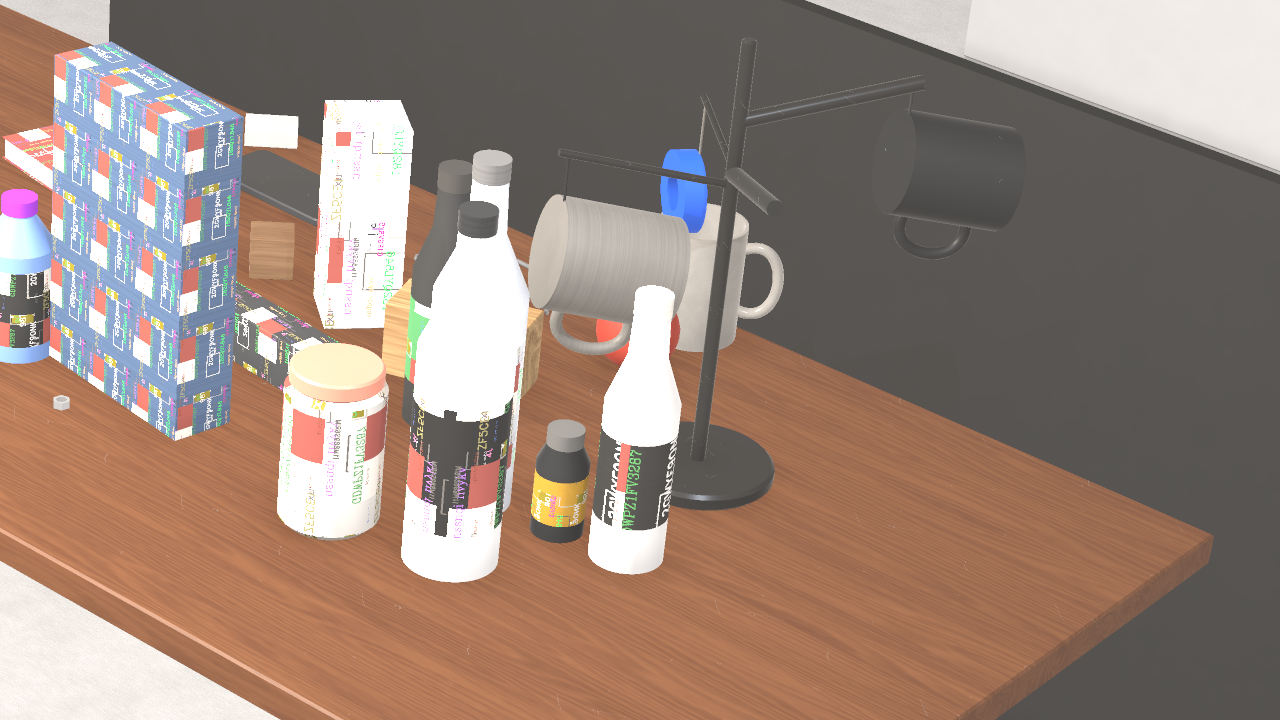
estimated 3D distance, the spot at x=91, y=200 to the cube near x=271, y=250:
0.29 m.
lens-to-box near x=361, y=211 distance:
2.79 m.
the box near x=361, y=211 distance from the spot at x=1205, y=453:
0.86 m.
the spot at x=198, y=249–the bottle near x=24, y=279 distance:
0.21 m.
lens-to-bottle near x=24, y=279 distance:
2.69 m.
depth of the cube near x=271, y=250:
2.90 m.
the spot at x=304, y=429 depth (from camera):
2.47 m.
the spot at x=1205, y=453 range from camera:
3.06 m.
